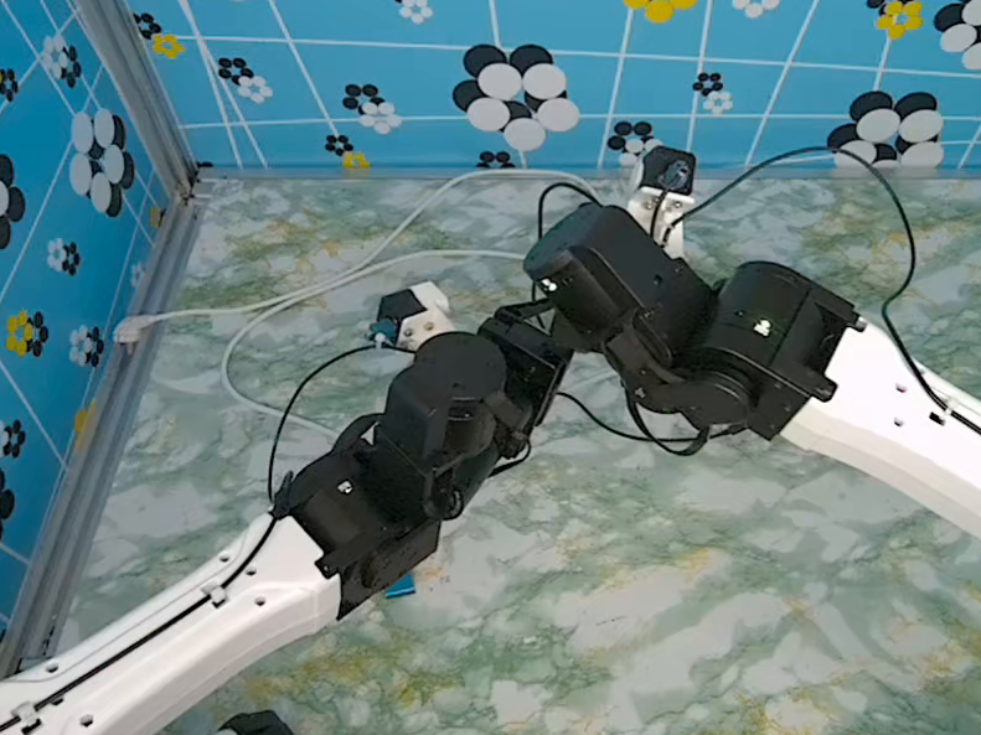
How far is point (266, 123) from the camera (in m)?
1.211
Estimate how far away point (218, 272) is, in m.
1.129
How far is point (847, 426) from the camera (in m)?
0.448
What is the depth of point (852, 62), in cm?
114.2
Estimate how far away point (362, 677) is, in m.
0.831
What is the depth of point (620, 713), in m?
0.812
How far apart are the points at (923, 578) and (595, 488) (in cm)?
32.9
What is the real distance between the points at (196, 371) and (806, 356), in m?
0.792
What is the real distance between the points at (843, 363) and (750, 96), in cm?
77.1
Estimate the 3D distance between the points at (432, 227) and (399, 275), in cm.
8.4
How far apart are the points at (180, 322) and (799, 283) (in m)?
0.834
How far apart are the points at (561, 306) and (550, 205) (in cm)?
69.9
